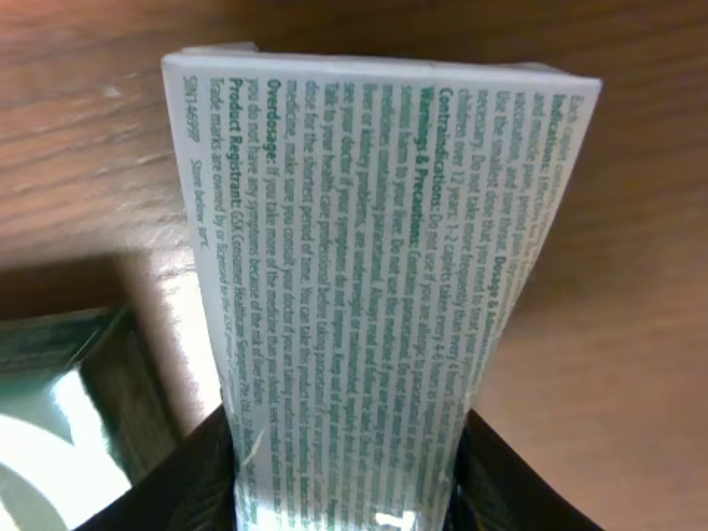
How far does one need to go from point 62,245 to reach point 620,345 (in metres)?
0.126

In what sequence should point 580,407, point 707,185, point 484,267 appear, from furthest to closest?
point 580,407
point 707,185
point 484,267

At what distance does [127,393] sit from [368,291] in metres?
0.062

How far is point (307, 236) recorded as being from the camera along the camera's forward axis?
6.9 centimetres

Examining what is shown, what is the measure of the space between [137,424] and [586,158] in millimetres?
109

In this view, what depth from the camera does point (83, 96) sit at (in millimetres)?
85

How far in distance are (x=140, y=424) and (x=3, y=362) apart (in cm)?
3.0

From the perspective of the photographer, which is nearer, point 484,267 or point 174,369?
point 484,267

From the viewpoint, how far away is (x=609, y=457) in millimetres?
129

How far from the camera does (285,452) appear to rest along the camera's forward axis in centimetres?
8.6

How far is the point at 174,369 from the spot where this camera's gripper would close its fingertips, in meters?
0.044

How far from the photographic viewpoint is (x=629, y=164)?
0.095 meters

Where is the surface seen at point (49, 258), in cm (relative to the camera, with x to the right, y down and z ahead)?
(-6.4, -0.1, 9.8)

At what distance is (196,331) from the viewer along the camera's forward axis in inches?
4.21

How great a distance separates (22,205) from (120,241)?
2.0 cm

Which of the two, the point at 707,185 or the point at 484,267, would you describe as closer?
the point at 484,267

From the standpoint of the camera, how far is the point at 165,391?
0.114 metres

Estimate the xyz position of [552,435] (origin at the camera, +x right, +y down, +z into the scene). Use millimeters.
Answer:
(52, 44, 125)

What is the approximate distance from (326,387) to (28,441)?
0.188 ft

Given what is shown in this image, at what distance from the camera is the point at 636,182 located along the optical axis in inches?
3.81

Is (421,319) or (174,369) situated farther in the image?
(174,369)

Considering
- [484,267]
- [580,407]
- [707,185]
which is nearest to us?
[484,267]

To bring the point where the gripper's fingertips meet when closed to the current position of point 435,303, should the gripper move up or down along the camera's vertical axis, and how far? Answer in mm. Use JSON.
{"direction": "up", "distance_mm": 29}

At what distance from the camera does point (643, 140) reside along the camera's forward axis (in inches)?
3.67

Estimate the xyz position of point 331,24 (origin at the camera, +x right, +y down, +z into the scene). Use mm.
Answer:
(-4, -42, 82)

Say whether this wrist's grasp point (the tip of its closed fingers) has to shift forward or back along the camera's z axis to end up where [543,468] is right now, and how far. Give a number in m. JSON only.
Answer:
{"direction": "forward", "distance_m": 0.035}

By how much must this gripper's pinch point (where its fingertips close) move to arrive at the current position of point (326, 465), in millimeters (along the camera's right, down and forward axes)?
(-3, 2, -8)
